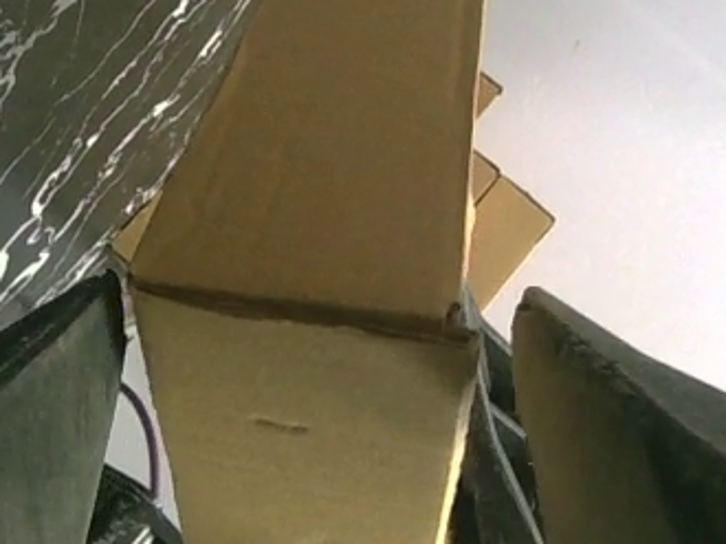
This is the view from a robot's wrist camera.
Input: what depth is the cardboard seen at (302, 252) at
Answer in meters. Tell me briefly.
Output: Somewhere near 0.127 m.
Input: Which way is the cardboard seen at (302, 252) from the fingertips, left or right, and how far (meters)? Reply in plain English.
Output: Roughly 0.001 m to the left for the cardboard seen at (302, 252).
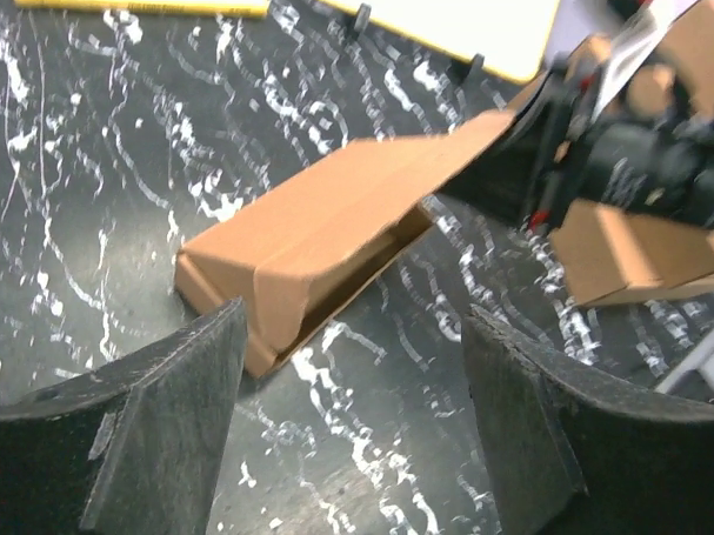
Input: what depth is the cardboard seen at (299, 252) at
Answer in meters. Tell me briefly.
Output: Somewhere near 0.231 m.
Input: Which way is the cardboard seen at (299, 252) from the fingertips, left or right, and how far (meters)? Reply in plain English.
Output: Roughly 0.028 m to the left for the cardboard seen at (299, 252).
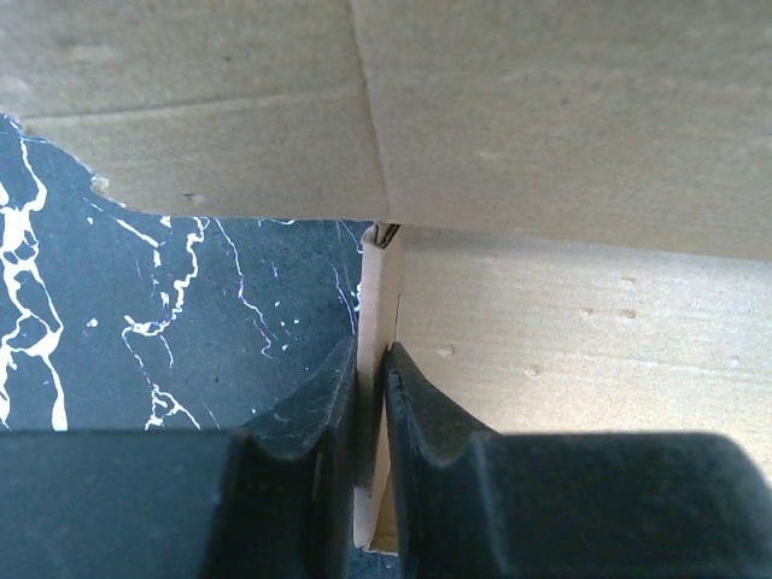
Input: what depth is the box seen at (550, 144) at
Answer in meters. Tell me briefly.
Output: Somewhere near 0.071 m.
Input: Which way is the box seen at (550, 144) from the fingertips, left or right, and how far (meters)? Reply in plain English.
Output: Roughly 0.028 m to the right for the box seen at (550, 144).
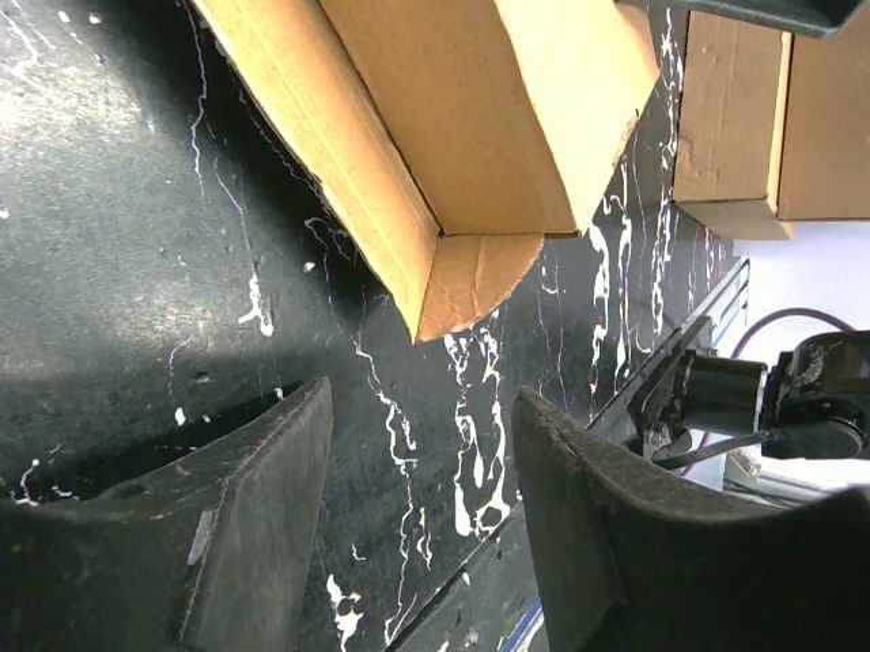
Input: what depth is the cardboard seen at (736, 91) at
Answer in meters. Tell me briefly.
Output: Somewhere near 0.371 m.
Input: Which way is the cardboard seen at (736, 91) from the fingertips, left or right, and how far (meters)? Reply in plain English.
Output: Roughly 0.219 m to the right for the cardboard seen at (736, 91).
